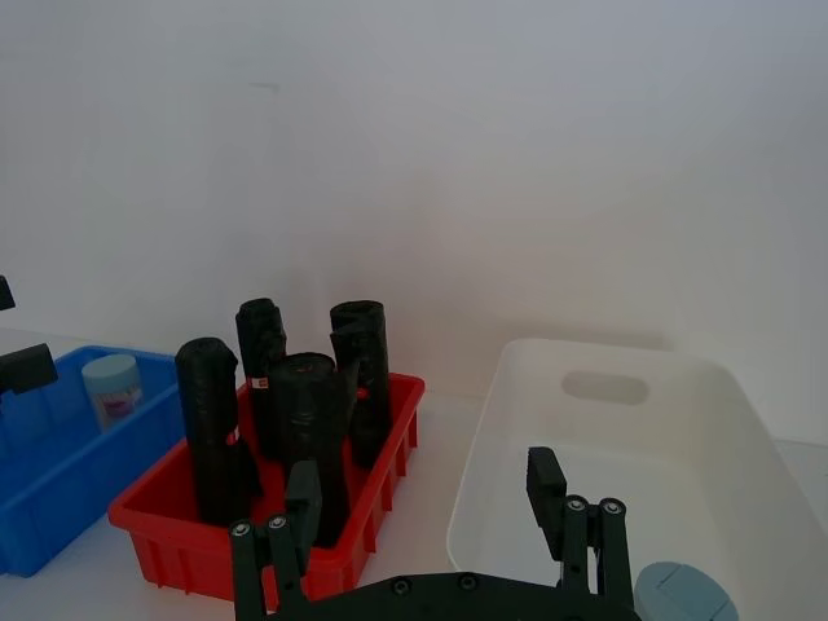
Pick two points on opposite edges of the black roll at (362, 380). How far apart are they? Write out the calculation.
Real size ≈ 15.9 cm
Edge pixels: (356, 302), (369, 467)
Size in pixels = √((369 - 356)² + (467 - 302)²) = 166 px
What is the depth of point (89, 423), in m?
0.565
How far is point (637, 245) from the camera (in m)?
0.505
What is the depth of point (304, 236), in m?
0.605
